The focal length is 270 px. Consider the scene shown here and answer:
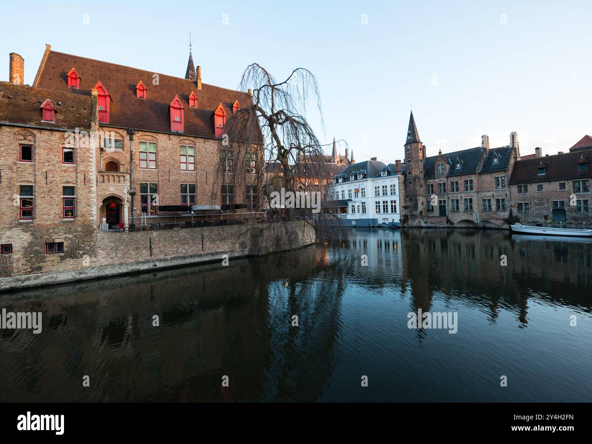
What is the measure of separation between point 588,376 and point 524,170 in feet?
127

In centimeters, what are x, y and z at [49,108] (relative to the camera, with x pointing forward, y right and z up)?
(1457, -1330, 614)

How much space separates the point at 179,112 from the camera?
21.8 metres

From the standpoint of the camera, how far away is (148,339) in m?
8.41

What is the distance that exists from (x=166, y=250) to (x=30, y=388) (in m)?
11.7

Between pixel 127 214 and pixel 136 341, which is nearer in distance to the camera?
pixel 136 341

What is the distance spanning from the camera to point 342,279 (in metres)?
14.7

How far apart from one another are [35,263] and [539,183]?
47820mm

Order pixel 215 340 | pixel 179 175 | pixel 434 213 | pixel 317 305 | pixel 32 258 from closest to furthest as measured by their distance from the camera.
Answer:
pixel 215 340, pixel 317 305, pixel 32 258, pixel 179 175, pixel 434 213

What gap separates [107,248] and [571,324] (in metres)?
20.6

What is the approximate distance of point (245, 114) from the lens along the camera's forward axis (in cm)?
1503

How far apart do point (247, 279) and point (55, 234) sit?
1029cm

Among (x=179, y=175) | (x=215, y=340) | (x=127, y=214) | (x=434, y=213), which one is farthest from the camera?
(x=434, y=213)

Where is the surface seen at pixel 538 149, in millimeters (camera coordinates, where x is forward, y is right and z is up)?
(36303, 32557, 9774)

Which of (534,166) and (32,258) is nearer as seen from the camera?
(32,258)

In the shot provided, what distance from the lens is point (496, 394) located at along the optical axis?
5.56m

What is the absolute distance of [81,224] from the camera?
14864 mm

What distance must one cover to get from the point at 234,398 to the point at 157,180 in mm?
19201

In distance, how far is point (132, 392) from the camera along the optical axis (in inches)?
233

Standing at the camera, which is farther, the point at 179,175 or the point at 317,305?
the point at 179,175

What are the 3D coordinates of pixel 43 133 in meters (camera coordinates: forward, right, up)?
(14.19, -13.30, 4.66)

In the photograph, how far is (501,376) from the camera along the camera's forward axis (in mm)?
6034

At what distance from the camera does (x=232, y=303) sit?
11.4 m
